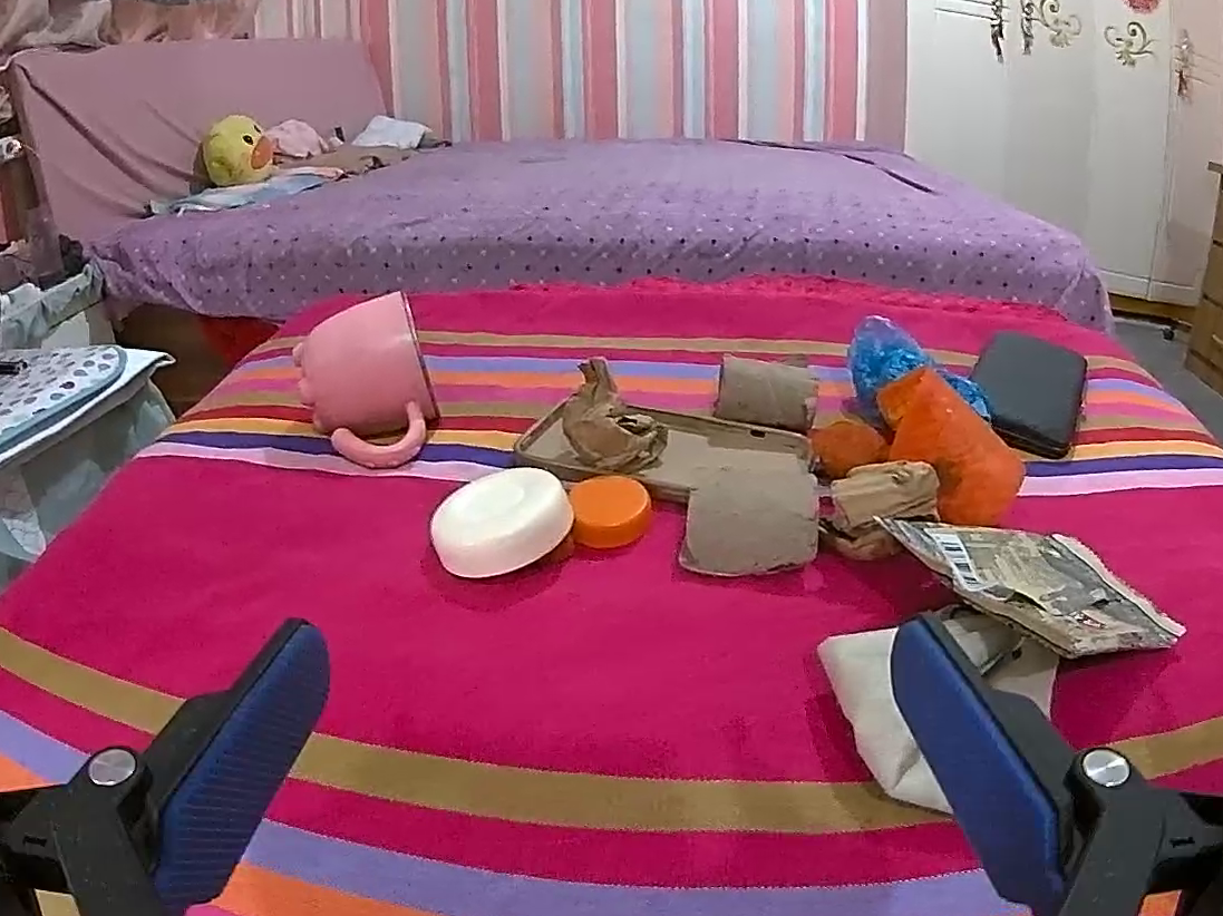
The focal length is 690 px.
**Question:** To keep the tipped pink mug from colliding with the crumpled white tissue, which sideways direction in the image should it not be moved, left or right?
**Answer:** Right.

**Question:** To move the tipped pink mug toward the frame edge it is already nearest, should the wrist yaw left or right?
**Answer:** Right.

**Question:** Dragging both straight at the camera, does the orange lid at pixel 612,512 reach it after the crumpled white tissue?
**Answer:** Yes.

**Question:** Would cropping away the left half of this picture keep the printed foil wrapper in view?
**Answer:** Yes.

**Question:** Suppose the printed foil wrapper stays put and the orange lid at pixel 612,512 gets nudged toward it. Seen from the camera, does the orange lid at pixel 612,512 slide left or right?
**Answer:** Right.

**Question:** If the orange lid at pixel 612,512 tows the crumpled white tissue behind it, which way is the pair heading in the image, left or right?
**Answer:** Left.

